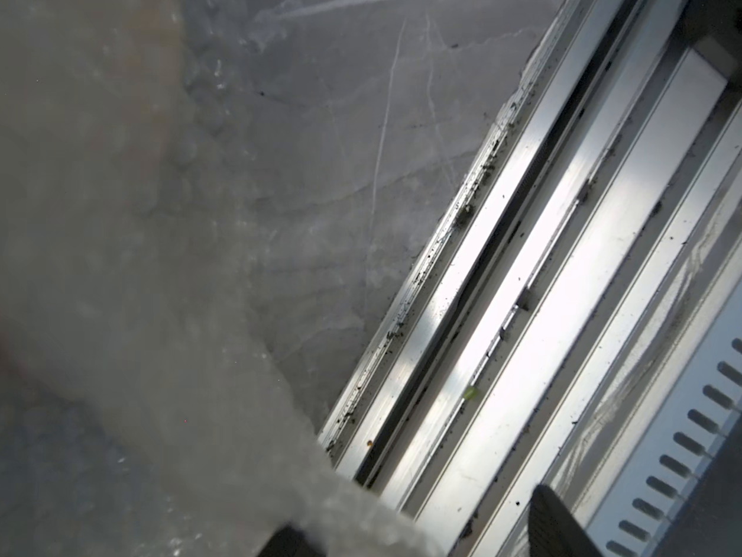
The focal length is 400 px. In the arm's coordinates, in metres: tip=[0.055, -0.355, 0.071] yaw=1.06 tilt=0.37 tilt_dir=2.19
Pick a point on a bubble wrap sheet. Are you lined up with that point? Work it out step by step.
Bubble wrap sheet: pixel (98, 460)
Going straight down, the gripper lands at: (407, 401)
Error right in the image: about -0.106 m
Error up in the image: about -0.012 m
Image right, in the arm's axes = (cos(yaw), sin(yaw)) = (cos(1.06), sin(1.06)) = (0.489, 0.872)
Image up, in the arm's axes = (-sin(yaw), cos(yaw)) = (-0.872, 0.489)
Move = error right * image right + error up * image up = -0.106 * (0.489, 0.872) + (-0.012) * (-0.872, 0.489) = (-0.041, -0.098) m
New position = tip + move = (0.055, -0.355) + (-0.041, -0.098) = (0.014, -0.453) m
Distance to move = sqrt((-0.041)^2 + (-0.098)^2) = 0.106 m
Lined up (within 0.02 m)? 0.106 >= 0.02, so no
